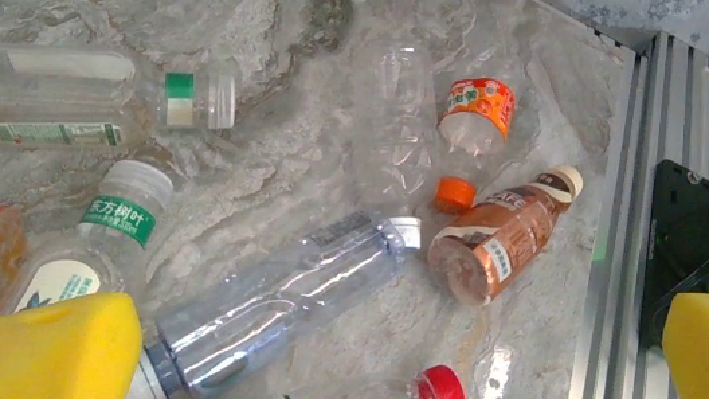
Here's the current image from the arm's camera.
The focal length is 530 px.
how do i move the hand so it points straight at the loose red cap @ (441,394), left/right and up/down
Right: 2.6 centimeters, then down: 20.7 centimeters.
Estimate the distance between the fingertips and the orange cap @ (454,195).
About 32.0 centimeters.
Camera-to-loose red cap @ (441,394) range?
About 31.2 centimeters.
